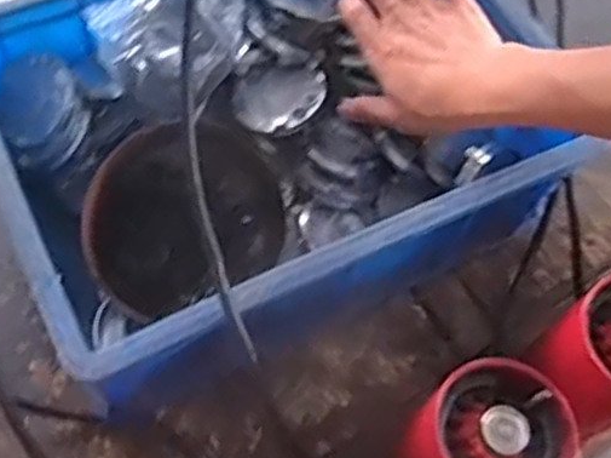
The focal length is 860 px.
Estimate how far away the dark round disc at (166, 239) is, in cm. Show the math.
Edge pixels: (81, 225), (286, 225)
Real span: about 15.3 cm
Span in the image = 286 - 81 = 205 px
Distance = focal length * real span / span in the image = 860 * 15.3 / 205 = 64.2 cm
